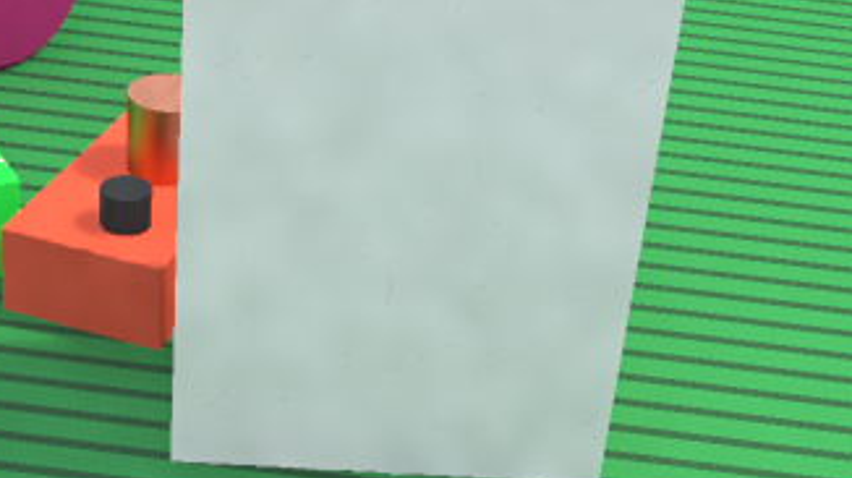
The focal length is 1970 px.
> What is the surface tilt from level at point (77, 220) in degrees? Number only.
0
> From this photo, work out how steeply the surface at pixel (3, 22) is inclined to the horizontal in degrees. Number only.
90
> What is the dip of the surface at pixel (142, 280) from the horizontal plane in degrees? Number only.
89
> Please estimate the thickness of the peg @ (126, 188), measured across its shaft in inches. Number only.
0.6
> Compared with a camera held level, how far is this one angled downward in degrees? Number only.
30
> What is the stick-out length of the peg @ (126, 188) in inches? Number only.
0.5
